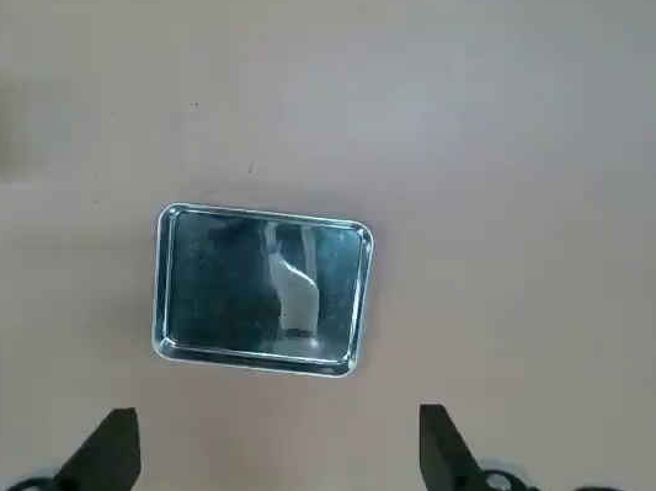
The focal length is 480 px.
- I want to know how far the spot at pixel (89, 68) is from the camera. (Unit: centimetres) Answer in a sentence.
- Along the camera's viewing axis, the spot at pixel (89, 68) is 55.7 centimetres out.
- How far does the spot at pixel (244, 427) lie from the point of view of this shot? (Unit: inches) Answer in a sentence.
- The distance from the camera to the spot at pixel (244, 427) is 25.3 inches.
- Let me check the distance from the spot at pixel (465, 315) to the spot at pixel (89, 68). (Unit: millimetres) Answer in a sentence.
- Between the spot at pixel (465, 315) and the spot at pixel (89, 68), the distance is 559 millimetres.
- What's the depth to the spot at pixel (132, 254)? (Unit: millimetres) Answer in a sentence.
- The range from the camera to the spot at pixel (132, 254) is 598 millimetres.
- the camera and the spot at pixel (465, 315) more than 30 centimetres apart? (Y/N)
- Y
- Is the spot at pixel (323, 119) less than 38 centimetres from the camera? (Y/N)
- N
